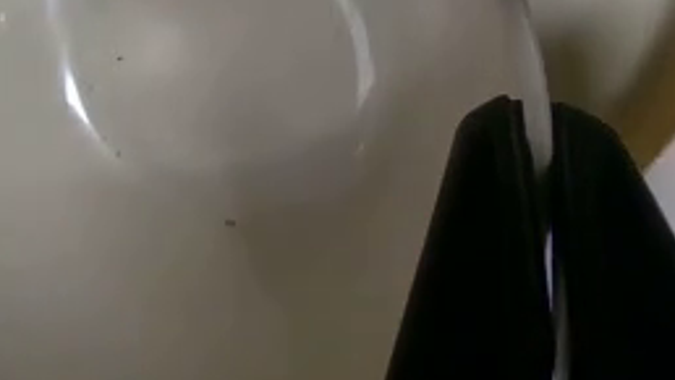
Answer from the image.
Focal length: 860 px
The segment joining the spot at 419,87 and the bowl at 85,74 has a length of 8.0 centimeters.
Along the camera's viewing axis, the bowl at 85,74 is 20.2 centimeters out.
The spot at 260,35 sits 18.7 centimeters from the camera.
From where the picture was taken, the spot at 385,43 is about 17.4 centimeters away.
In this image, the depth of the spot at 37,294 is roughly 20.1 centimeters.
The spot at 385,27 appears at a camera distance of 17.2 centimeters.
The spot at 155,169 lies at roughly 20.6 centimeters from the camera.
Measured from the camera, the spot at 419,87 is 16.9 centimeters away.
